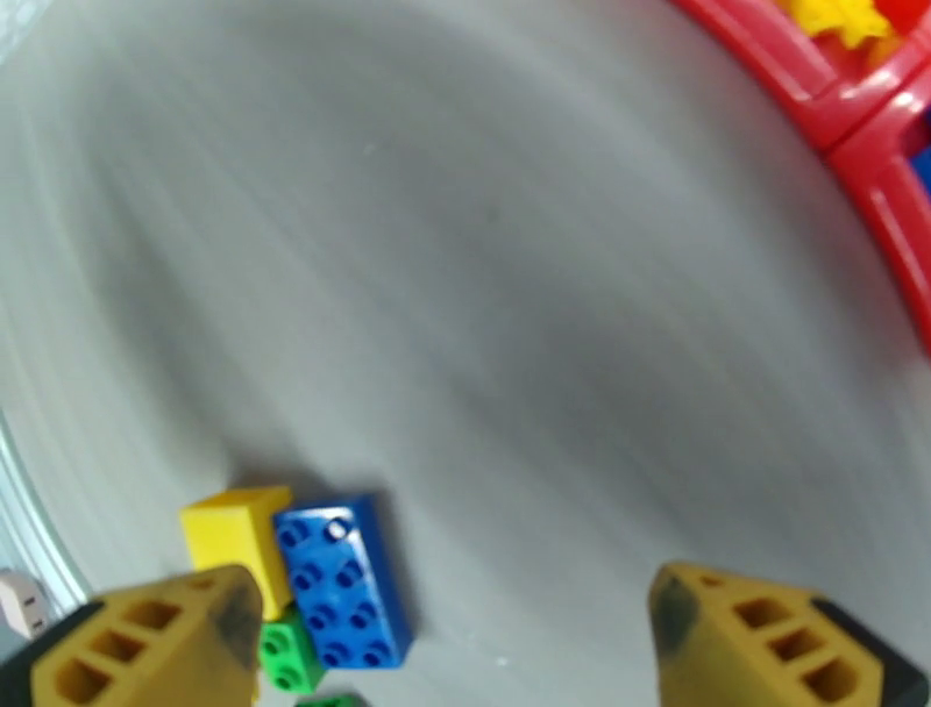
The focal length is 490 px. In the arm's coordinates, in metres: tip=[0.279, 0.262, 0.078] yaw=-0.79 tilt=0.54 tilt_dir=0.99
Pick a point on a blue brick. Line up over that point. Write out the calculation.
Blue brick: at (343, 587)
Going straight down, the gripper lands at: (493, 513)
Gap right in the picture ~ -0.047 m
Gap up in the picture ~ -0.024 m
Picture right, in the arm's axes = (cos(yaw), sin(yaw)) = (cos(-0.79), sin(-0.79)) = (0.704, -0.710)
Picture up, in the arm's axes = (-sin(yaw), cos(yaw)) = (0.710, 0.704)
Move = gap right * picture right + gap up * picture up = -0.047 * (0.704, -0.710) + (-0.024) * (0.710, 0.704) = (-0.050, 0.016) m
Goal = tip + move = (0.279, 0.262) + (-0.050, 0.016) = (0.229, 0.278) m
Length of the move = sqrt((-0.050)**2 + 0.016**2) = 0.052 m
Lined up before moving (within 0.02 m)? 0.052 >= 0.02, so no
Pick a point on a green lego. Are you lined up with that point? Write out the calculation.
Green lego: at (292, 666)
Going straight down, the gripper lands at: (493, 513)
Gap right in the picture ~ -0.068 m
Gap up in the picture ~ -0.058 m
Picture right, in the arm's axes = (cos(yaw), sin(yaw)) = (cos(-0.79), sin(-0.79)) = (0.704, -0.710)
Picture up, in the arm's axes = (-sin(yaw), cos(yaw)) = (0.710, 0.704)
Move = gap right * picture right + gap up * picture up = -0.068 * (0.704, -0.710) + (-0.058) * (0.710, 0.704) = (-0.089, 0.007) m
Goal = tip + move = (0.279, 0.262) + (-0.089, 0.007) = (0.190, 0.269) m
Length of the move = sqrt((-0.089)**2 + 0.007**2) = 0.089 m
Lined up (within 0.02 m)? 0.089 >= 0.02, so no
